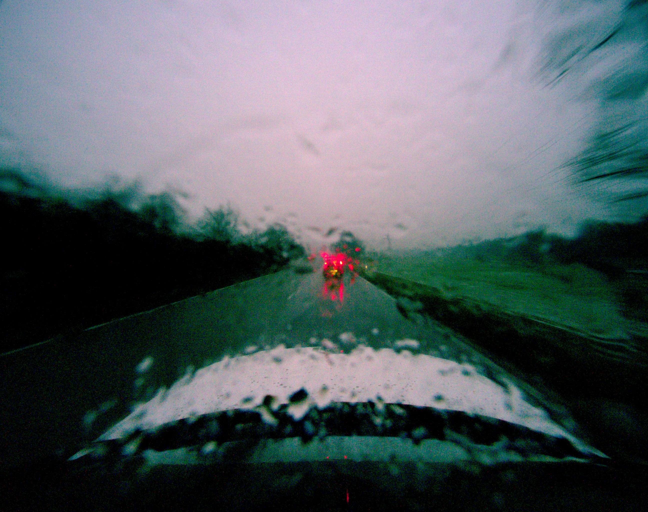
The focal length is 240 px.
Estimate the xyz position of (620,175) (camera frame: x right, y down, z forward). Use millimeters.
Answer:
(6509, -1738, 5407)

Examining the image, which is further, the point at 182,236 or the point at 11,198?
the point at 182,236

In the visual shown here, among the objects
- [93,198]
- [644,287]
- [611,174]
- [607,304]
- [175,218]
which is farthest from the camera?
[175,218]

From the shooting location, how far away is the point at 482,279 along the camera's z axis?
3954 cm

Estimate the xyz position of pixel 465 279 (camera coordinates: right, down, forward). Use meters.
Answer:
(22.89, 4.07, 40.38)

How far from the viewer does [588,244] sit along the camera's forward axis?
239 inches

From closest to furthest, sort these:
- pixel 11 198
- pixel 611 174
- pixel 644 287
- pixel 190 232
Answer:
pixel 644 287 → pixel 611 174 → pixel 11 198 → pixel 190 232

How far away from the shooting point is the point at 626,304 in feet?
16.6

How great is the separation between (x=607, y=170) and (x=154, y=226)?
68.6 ft

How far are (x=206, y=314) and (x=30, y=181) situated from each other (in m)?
9.28

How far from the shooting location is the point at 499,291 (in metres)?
27.1

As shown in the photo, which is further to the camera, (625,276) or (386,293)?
(386,293)

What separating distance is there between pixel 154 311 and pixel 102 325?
5.04 feet

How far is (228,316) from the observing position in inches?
252

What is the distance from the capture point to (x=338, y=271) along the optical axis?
57.8 feet

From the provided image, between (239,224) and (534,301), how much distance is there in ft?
97.5

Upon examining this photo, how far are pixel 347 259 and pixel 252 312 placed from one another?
1141 centimetres

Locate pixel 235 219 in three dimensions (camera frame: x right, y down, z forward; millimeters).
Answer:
(-11707, -4350, 30489)

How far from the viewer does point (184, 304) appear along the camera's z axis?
814 cm

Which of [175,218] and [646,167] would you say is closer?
[646,167]

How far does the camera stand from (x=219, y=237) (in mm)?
28106

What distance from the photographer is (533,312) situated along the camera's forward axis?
1737 centimetres

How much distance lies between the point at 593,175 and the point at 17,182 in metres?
18.0
